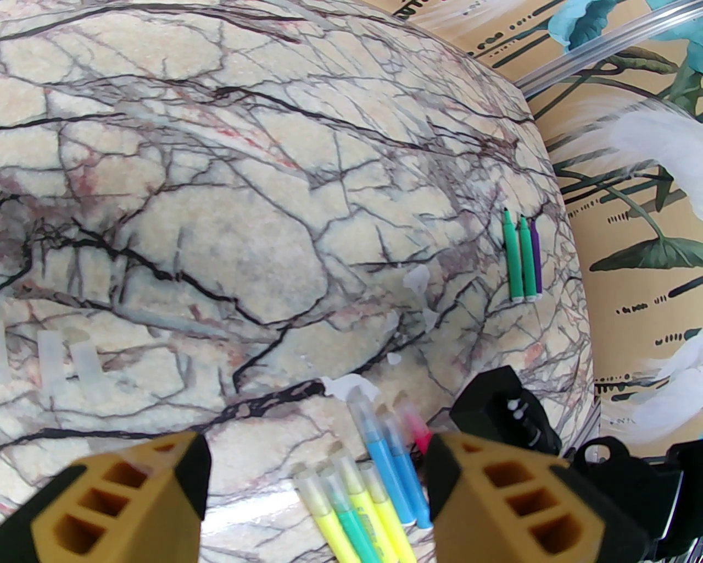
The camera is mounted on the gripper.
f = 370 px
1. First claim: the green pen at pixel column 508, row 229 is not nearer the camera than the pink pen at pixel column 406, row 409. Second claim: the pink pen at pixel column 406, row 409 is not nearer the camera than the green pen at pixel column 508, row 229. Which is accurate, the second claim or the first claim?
The first claim
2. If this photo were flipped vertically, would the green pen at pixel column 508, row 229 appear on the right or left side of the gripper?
Right
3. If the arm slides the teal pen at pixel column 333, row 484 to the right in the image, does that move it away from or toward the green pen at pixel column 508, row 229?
Toward
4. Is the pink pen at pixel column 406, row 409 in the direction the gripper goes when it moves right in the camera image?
Yes
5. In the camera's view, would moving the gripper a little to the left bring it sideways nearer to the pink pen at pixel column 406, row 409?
No
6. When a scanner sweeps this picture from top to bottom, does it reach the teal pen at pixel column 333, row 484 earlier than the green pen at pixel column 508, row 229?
No
